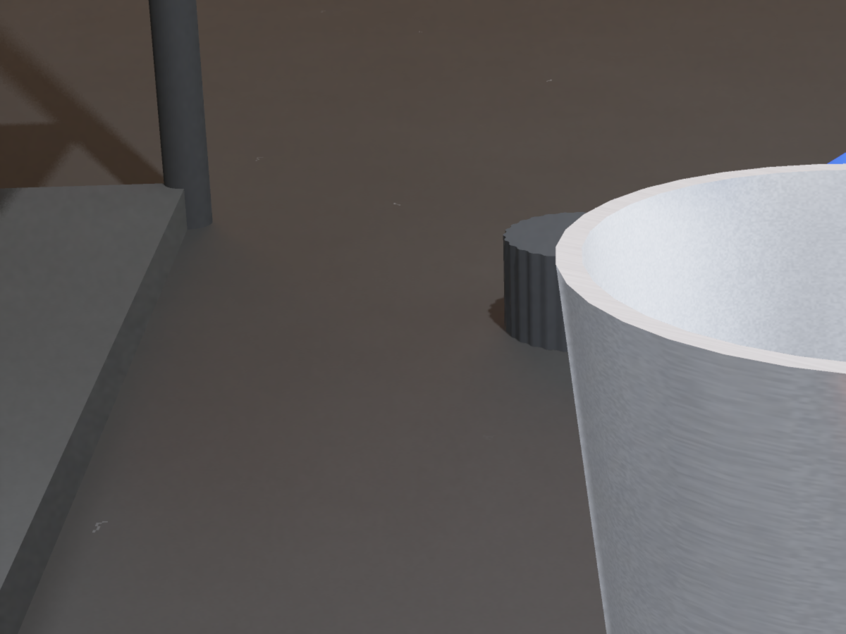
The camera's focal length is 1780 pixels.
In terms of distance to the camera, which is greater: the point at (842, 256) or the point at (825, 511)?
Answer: The point at (842, 256).
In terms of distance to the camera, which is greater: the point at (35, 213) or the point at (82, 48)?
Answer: The point at (82, 48).
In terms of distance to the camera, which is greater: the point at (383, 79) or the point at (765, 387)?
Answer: The point at (383, 79).
